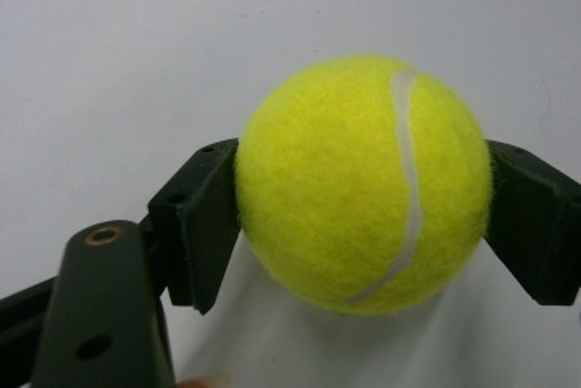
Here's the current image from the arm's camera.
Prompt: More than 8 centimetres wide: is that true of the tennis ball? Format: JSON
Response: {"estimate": false}

